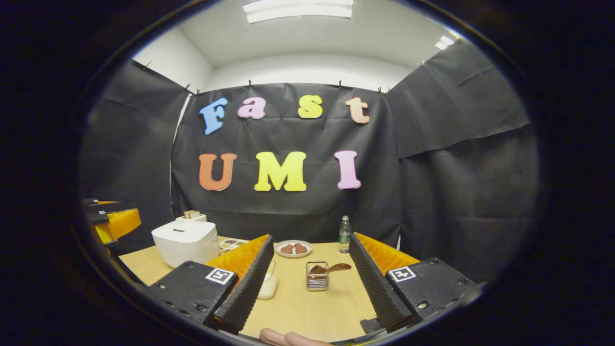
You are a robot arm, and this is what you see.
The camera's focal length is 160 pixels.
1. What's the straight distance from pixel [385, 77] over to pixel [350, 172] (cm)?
About 159.4 cm apart.
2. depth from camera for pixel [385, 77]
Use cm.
I'd say 139.7 cm.
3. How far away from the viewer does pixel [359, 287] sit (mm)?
About 381 mm.
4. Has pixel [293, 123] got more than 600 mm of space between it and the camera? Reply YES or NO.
YES
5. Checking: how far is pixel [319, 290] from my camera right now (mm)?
I'd estimate 378 mm.
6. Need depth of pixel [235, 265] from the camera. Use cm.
Looks like 8.5 cm.
